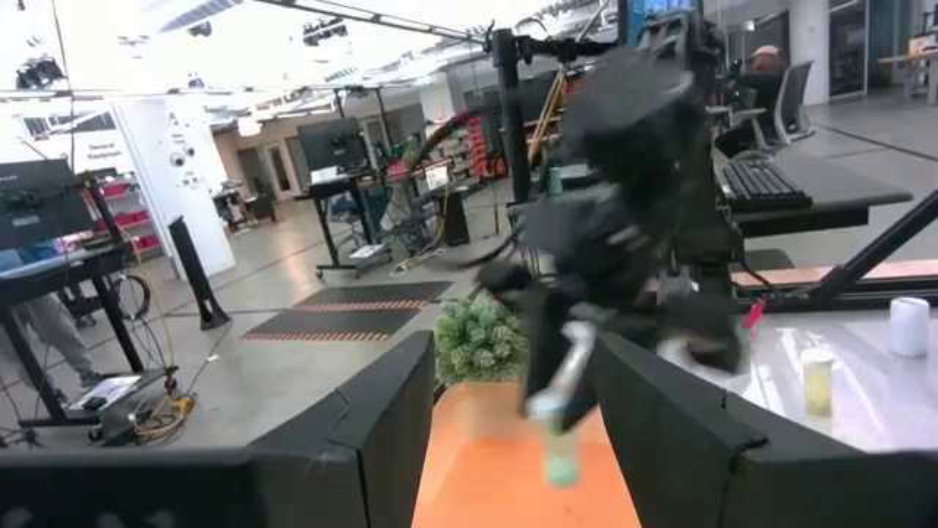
Measure the gap from the fingertips to the orange bin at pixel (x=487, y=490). I need it in meters.
Answer:
About 0.407 m.
